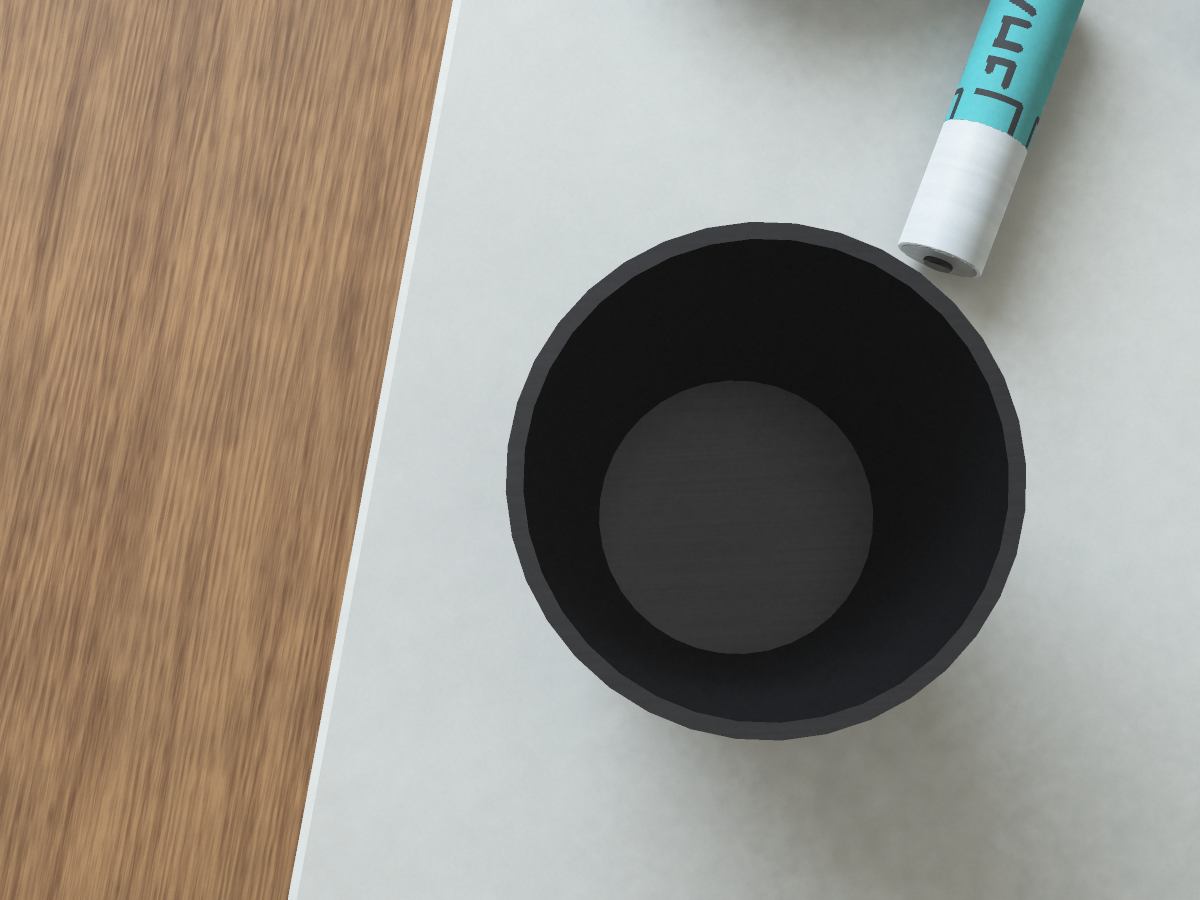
1. which one closer to camera, the surface at column 303, row 474 or the battery at column 987, row 134? Use a full sentence.
Weighing the surface at column 303, row 474 against the battery at column 987, row 134 for camera distance, the nearer is the battery at column 987, row 134.
2. At what distance from the camera does the cup at column 766, row 481 appear? Use a full sentence.
The range from the camera to the cup at column 766, row 481 is 51.3 centimetres.
3. Check whether the distance from the camera to the surface at column 582, row 499 is below 24 centimetres.
nope
4. 96 centimetres — is the surface at column 553, row 620 closer than that to the camera?
yep
5. What depth would a depth sensor at the camera report for the surface at column 186, row 320? Use a full sentence.
The distance from the camera to the surface at column 186, row 320 comes out to 142.6 centimetres.
